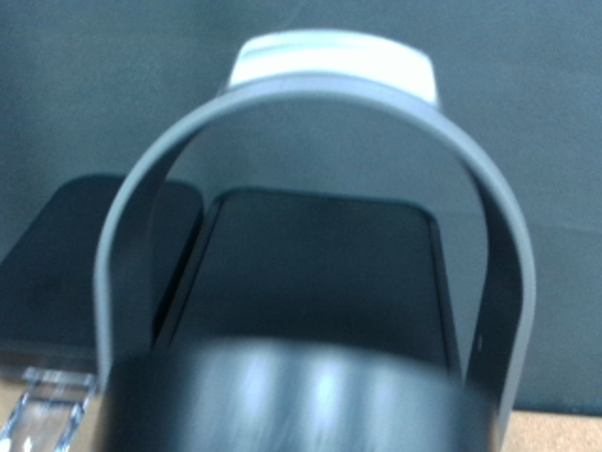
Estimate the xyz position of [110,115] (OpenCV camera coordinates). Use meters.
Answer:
(-0.155, -0.085, 0.447)

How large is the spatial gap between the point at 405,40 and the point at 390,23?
0.057 ft

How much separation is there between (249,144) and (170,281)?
213mm

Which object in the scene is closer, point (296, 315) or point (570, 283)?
point (296, 315)

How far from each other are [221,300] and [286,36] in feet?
0.430

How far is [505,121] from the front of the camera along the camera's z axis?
45.4 cm

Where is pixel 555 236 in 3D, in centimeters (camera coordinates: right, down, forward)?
(21.0, 0.9, 49.7)

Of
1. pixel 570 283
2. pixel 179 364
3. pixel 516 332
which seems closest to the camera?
pixel 179 364

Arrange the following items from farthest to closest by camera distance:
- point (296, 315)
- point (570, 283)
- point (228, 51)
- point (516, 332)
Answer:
point (570, 283), point (228, 51), point (296, 315), point (516, 332)

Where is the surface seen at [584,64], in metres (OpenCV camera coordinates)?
(0.203, -0.119, 0.430)

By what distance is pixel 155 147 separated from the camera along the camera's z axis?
14.7 centimetres

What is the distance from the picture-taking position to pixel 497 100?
1.464ft

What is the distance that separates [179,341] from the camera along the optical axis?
0.753ft

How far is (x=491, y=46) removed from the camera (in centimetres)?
42.6

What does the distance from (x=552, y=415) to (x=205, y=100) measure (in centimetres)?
44.7

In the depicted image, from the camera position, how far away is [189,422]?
0.391 ft

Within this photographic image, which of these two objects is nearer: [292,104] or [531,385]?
[292,104]

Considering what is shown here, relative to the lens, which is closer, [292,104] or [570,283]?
[292,104]

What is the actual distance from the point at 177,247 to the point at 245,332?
2.42 inches

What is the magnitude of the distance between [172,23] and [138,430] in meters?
0.349

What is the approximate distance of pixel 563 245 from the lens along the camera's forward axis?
0.500 m

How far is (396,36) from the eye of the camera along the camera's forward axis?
41.4 cm

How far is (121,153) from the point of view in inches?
18.27
